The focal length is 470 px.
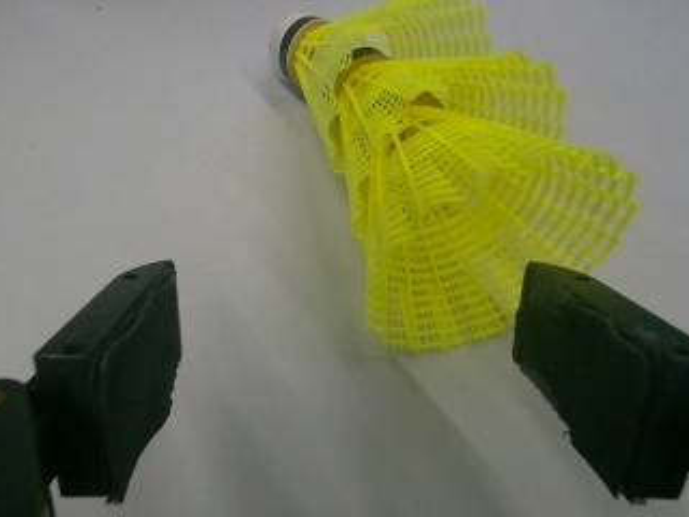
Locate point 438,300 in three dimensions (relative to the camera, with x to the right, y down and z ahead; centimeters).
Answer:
(2.6, 1.2, 13.5)

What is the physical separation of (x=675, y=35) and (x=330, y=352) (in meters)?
0.24

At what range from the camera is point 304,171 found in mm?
163

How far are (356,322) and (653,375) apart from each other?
7.6 cm

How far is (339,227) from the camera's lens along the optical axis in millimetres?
150

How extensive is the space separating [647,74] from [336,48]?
155 millimetres

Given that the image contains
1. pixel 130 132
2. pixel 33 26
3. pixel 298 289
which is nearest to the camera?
pixel 298 289

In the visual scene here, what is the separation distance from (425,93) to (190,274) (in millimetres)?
83

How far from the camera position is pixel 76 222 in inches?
5.50

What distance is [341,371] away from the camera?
4.84 inches

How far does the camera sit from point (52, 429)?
0.06m

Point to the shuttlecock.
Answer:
[453, 194]

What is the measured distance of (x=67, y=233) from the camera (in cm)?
13.7

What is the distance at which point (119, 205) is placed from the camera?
14.5 cm

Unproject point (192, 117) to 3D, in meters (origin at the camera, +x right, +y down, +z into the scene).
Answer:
(-0.057, -0.053, 0.172)

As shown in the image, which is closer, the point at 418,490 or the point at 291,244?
the point at 418,490

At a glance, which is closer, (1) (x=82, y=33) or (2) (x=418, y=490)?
(2) (x=418, y=490)

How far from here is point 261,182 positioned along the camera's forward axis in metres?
0.16
